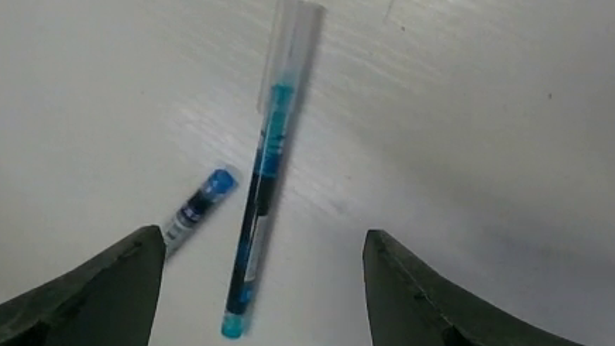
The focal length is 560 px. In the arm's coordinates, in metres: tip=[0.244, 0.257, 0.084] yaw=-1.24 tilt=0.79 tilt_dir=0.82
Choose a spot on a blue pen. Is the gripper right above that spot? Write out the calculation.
Blue pen: at (299, 19)
Going straight down, the gripper lands at: (342, 192)
Gap right in the image ≈ -0.016 m
Gap up in the image ≈ 0.061 m
Image right, in the arm's axes = (cos(yaw), sin(yaw)) = (cos(-1.24), sin(-1.24)) = (0.325, -0.946)
Image up, in the arm's axes = (-sin(yaw), cos(yaw)) = (0.946, 0.325)
Move = gap right · image right + gap up · image up = -0.016 · (0.325, -0.946) + 0.061 · (0.946, 0.325) = (0.053, 0.035) m
Goal = tip + move = (0.244, 0.257) + (0.053, 0.035) = (0.297, 0.292) m
Length of the move = √(0.053² + 0.035²) = 0.064 m
Lined up (within 0.02 m)? 0.064 ≥ 0.02, so no
